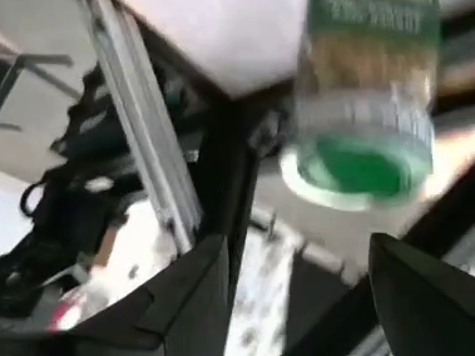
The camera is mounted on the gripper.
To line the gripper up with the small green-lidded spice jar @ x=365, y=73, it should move 18 mm right and 43 mm up.
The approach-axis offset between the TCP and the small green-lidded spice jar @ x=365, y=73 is 26 mm.
